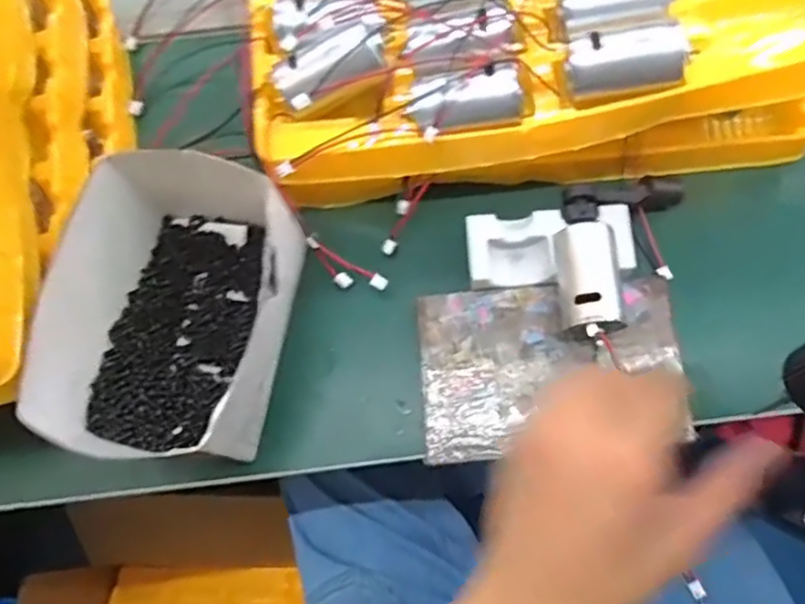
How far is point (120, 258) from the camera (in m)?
0.323
